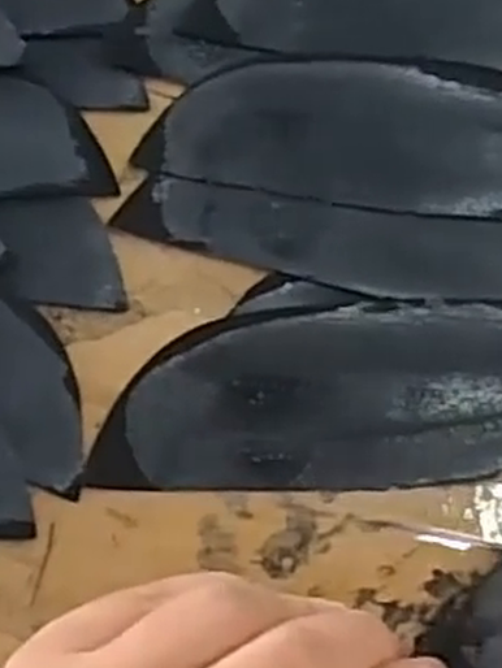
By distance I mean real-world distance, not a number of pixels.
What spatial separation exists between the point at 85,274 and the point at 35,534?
70 millimetres

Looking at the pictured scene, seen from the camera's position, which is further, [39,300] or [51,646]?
[39,300]

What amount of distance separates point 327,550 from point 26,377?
0.290 feet

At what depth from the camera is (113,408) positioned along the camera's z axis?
10.44 inches

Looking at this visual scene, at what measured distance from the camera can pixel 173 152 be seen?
0.943 feet

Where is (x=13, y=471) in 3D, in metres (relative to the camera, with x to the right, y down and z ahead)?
(-0.060, 0.035, 0.257)

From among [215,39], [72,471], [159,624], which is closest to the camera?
[159,624]

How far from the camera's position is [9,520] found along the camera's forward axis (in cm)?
25.4

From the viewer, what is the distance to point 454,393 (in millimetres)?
271

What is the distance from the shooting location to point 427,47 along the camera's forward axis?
0.985 feet

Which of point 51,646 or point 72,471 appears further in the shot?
point 72,471

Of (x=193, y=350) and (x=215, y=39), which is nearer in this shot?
(x=193, y=350)

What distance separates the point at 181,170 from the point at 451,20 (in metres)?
0.093

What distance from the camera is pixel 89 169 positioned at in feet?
0.934

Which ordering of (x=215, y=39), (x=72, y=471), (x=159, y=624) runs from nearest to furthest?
(x=159, y=624) < (x=72, y=471) < (x=215, y=39)

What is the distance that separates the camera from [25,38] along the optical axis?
29.3 centimetres

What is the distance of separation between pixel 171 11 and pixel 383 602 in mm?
177

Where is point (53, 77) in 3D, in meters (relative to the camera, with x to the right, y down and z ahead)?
(-0.058, -0.075, 0.291)

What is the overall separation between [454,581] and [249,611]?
6.5 centimetres

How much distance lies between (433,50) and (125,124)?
0.093 m

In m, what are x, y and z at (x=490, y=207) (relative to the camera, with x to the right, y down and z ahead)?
(0.066, -0.035, 0.288)

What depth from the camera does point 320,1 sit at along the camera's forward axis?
303mm

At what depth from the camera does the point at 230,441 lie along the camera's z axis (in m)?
0.265
